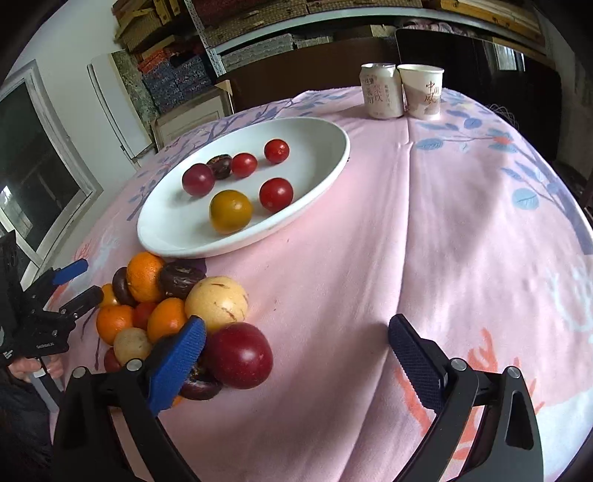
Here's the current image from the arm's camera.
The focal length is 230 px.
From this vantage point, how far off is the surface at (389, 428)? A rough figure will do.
0.08 metres
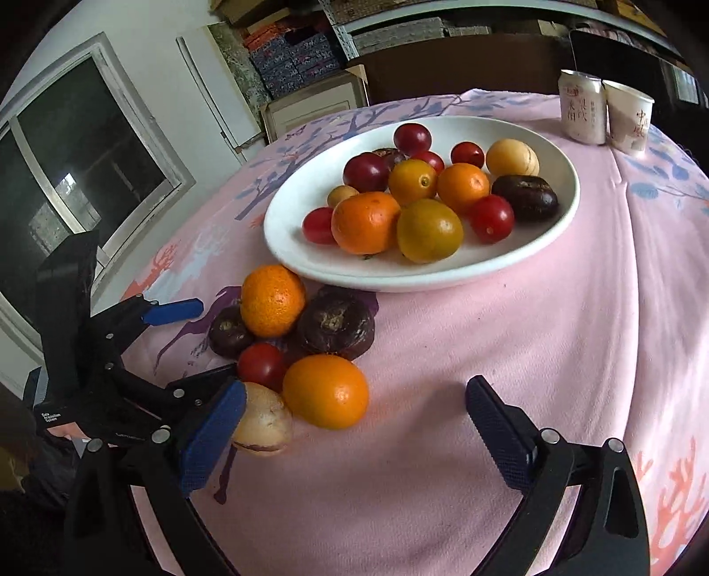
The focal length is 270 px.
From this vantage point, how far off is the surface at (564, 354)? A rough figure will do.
0.10 metres
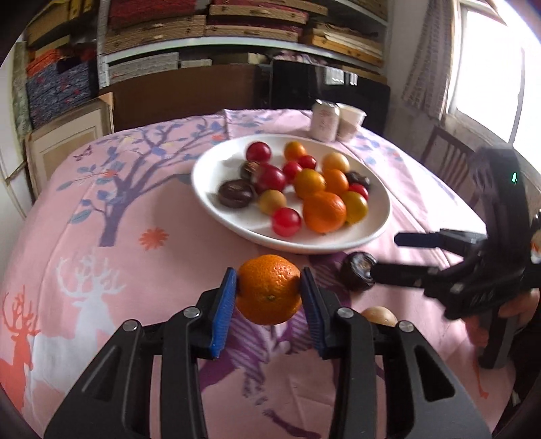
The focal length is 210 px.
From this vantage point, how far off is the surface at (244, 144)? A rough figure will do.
0.32 metres
